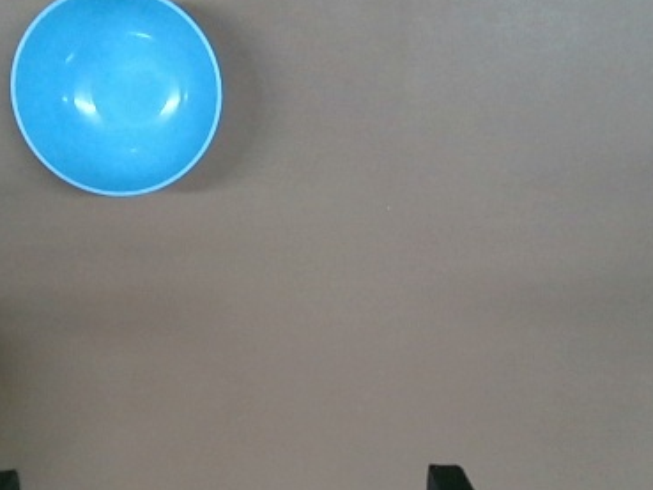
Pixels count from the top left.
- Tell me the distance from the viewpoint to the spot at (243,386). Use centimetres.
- 54.6 cm
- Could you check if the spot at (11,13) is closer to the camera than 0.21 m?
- no
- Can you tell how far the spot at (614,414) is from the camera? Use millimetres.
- 595 mm
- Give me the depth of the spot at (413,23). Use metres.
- 0.494 m
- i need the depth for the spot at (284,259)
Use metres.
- 0.525 m
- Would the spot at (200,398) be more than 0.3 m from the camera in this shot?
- yes
